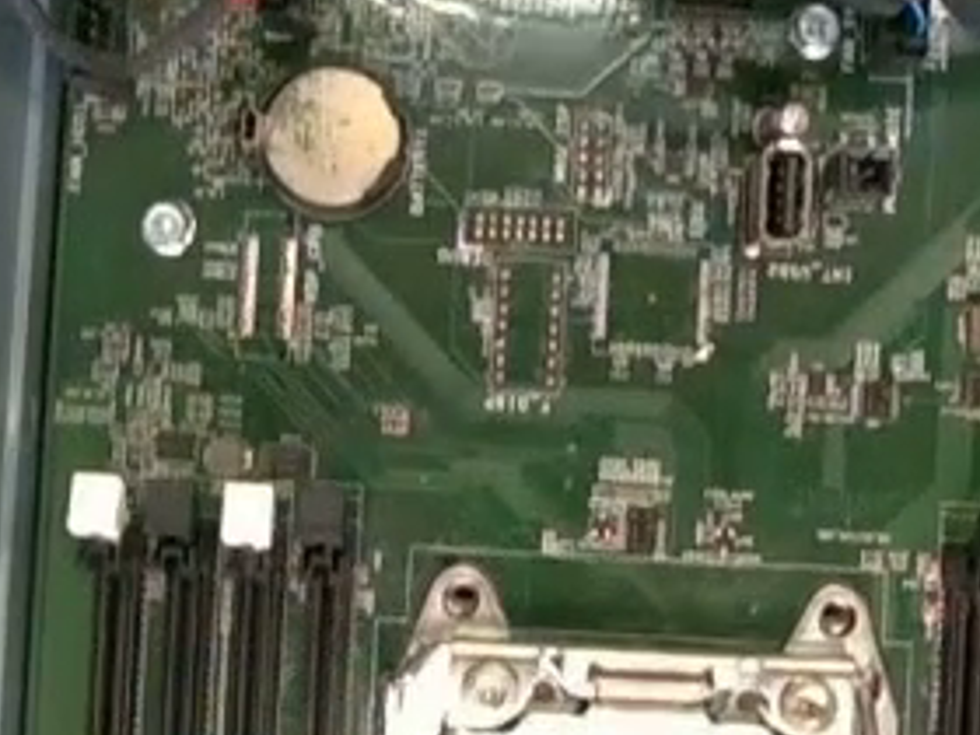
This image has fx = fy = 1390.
how wide would u say the round coin battery is
I need it in cm. Number only.
2.1
Distance from the green motherboard at column 841, row 376 to the round coin battery at column 330, row 138? I need it in cm. Number only.
8.4
